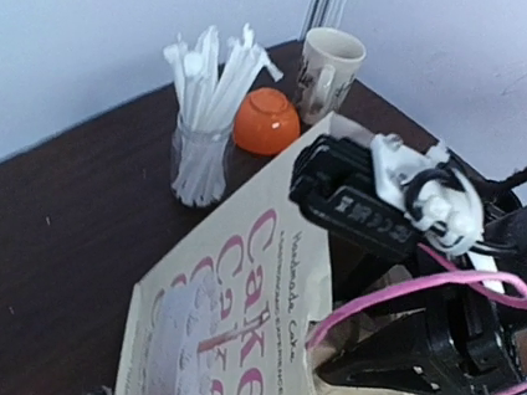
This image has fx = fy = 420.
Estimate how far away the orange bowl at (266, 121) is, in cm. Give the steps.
Real size ≈ 10.0 cm
Edge pixels: (267, 88), (267, 154)
Apparent size = 154 - 88 = 66 px
Distance = focal length * real size / apparent size = 420 * 10.0 / 66 = 63.6 cm
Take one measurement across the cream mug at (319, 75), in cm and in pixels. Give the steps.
Real size ≈ 8.2 cm
Edge pixels: (298, 72), (352, 82)
Apparent size = sqrt((352 - 298)^2 + (82 - 72)^2) = 55 px
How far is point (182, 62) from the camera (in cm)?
36.4
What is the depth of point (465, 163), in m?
0.737
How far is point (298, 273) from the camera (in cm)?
18.2
